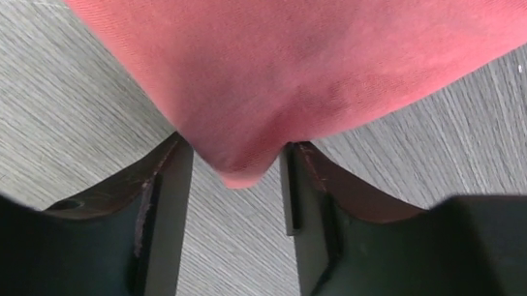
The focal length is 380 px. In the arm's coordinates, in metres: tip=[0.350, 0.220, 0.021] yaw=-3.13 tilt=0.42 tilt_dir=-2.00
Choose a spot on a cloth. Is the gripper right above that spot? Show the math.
Cloth: at (285, 2)
Going straight down, the gripper lands at: (237, 140)
Gap right in the image: about 0.012 m
Gap up in the image: about 0.058 m
Image right, in the arm's axes = (cos(yaw), sin(yaw)) = (cos(-3.13), sin(-3.13)) = (-1.000, -0.012)
Image up, in the arm's axes = (-sin(yaw), cos(yaw)) = (0.012, -1.000)
Move = gap right * image right + gap up * image up = 0.012 * (-1.000, -0.012) + 0.058 * (0.012, -1.000) = (-0.011, -0.058) m
New position = tip + move = (0.350, 0.220) + (-0.011, -0.058) = (0.339, 0.162) m
Length of the move = sqrt((-0.011)^2 + (-0.058)^2) = 0.059 m
Lined up (within 0.02 m)? 0.059 >= 0.02, so no
